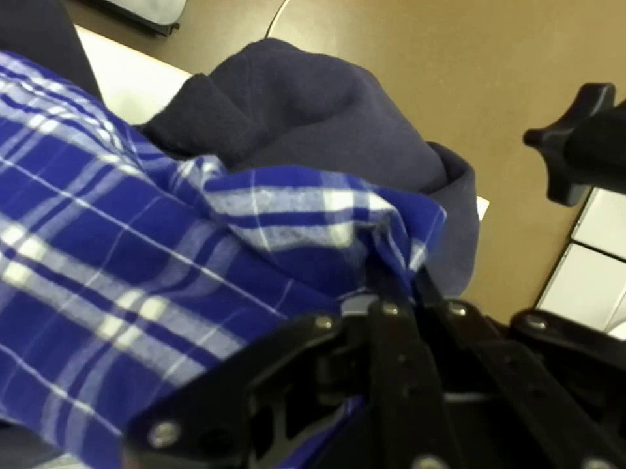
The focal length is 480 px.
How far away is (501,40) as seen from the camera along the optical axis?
1.560 m

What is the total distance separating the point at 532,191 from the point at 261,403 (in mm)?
1873

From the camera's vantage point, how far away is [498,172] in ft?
5.581

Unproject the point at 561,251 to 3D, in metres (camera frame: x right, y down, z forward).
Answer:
(0.971, 0.065, 1.889)

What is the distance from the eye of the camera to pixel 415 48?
146.4cm

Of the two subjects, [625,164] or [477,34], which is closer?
[625,164]

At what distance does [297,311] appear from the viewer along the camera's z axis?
16.4cm

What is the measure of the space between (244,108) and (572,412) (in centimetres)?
33.1

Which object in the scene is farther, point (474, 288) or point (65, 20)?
point (474, 288)

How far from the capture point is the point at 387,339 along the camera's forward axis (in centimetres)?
10.7

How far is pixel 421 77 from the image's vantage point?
1497 millimetres

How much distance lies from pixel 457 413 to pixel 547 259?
1.993 m

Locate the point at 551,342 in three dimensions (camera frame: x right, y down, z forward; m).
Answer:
(0.056, 0.026, 0.113)

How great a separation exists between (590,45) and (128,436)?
2.010 m

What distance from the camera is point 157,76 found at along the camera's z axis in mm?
403

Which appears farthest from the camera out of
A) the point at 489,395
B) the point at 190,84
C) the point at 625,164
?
the point at 190,84

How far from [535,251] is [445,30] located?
903mm

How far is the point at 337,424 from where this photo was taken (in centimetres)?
12.1

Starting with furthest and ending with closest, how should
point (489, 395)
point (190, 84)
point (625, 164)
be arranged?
point (190, 84), point (625, 164), point (489, 395)

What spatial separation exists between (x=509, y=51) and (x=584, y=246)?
78.2 centimetres

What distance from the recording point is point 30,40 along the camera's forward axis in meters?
0.340

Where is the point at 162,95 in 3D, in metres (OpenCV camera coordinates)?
(-0.129, -0.119, 0.408)

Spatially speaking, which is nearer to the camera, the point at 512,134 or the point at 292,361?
the point at 292,361
